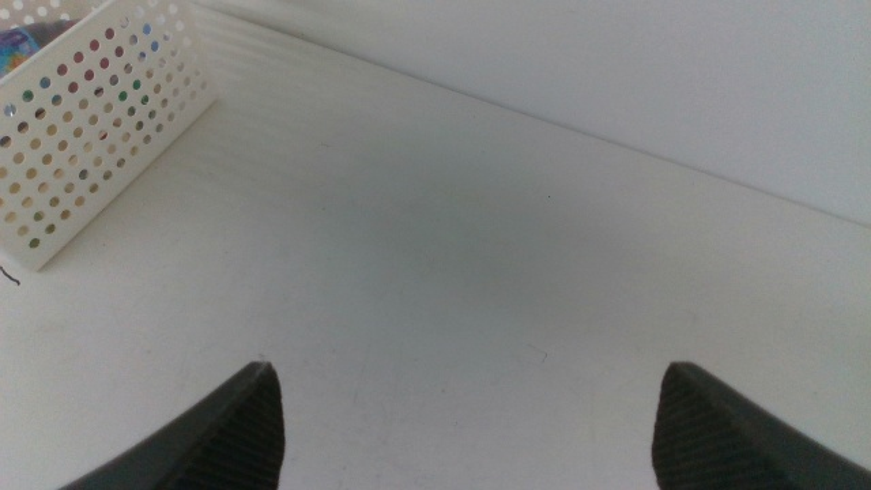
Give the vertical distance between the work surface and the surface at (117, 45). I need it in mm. 117 mm
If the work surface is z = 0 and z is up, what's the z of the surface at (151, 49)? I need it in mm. 94 mm
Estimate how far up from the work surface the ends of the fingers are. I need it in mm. 291 mm
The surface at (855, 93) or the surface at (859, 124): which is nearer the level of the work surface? the surface at (859, 124)
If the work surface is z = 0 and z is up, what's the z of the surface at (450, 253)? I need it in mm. 0 mm
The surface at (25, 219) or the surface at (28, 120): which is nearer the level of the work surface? the surface at (25, 219)
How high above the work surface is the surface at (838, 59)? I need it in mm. 139 mm
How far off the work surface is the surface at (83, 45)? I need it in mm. 135 mm
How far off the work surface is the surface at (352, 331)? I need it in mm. 0 mm
